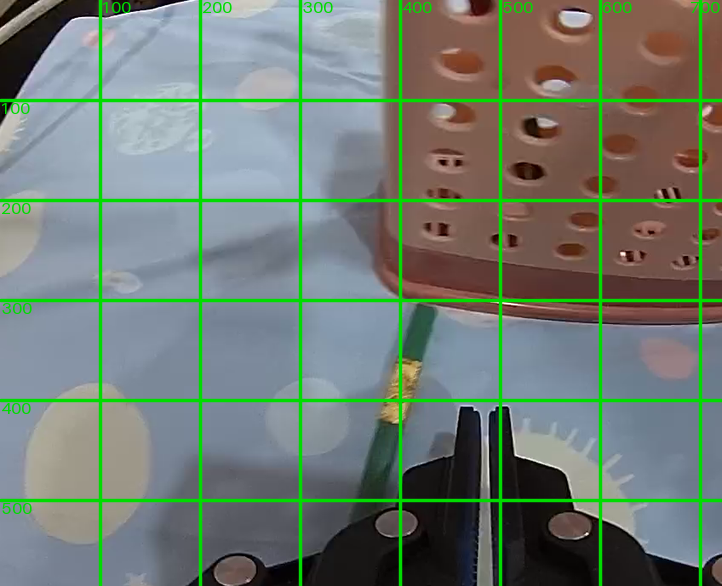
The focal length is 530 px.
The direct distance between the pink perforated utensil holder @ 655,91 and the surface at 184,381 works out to 15.3 centimeters.
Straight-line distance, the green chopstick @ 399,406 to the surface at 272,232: 7.8 centimeters.
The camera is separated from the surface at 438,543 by 7.5 centimeters.
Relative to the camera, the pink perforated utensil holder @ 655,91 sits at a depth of 8.9 centimeters.
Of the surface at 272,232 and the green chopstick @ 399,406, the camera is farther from the surface at 272,232.
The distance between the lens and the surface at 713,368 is 14.8 centimeters.
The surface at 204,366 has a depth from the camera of 16.3 centimeters.
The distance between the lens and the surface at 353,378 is 15.7 centimeters.
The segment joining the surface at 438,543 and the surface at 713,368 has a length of 13.1 centimeters.
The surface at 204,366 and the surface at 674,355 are 15.5 centimeters apart.
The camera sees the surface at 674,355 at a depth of 15.2 centimeters.
